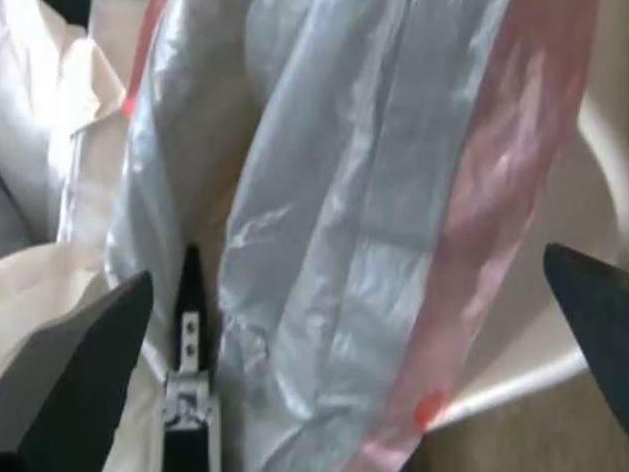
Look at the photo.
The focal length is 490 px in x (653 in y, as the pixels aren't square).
Where along the depth axis is the point at (75, 73), counting from the camera?
A: 24.2 centimetres
B: 38.8 centimetres
C: 62.3 centimetres
D: 15.1 centimetres
C
The point at (93, 4) to the point at (31, 147), how far?
A: 17.9 centimetres
B: 62.0 centimetres
C: 33.3 centimetres
D: 9.6 centimetres
A
Which of the two, the point at (117, 31) or the point at (76, 174), is further from the camera?
A: the point at (76, 174)
B: the point at (117, 31)
B
The point at (93, 4) — depth?
A: 116.6 centimetres
B: 197.2 centimetres
C: 68.9 centimetres
D: 333.6 centimetres
C
The point at (31, 147) is how far from the camera?
A: 30.5 centimetres
B: 64.6 centimetres
B
